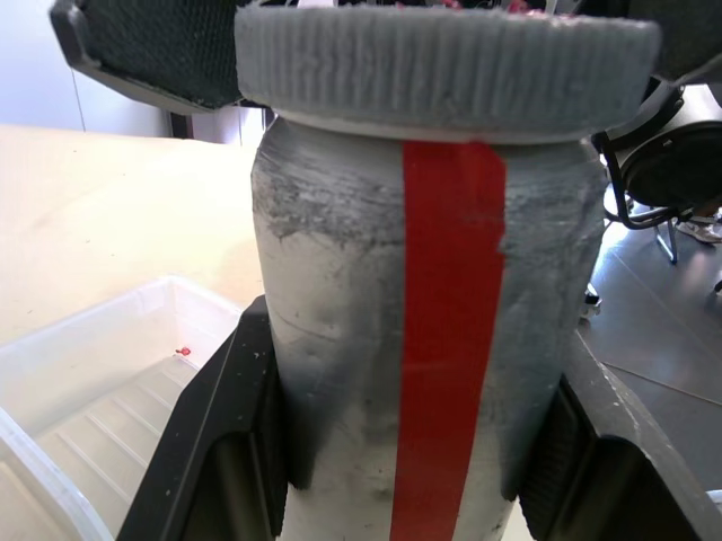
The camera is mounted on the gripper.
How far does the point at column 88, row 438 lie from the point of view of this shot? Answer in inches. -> 7.9 inches
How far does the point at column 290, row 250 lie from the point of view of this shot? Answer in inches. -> 2.2 inches
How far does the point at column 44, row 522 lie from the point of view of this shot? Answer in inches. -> 6.5 inches
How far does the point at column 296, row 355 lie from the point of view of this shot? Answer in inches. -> 2.4 inches
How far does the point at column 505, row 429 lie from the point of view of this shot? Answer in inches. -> 2.4 inches
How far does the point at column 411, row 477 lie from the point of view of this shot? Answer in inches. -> 2.4 inches
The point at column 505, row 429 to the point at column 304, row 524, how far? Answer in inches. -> 1.5 inches
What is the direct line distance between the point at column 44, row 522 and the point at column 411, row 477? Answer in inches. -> 6.9 inches
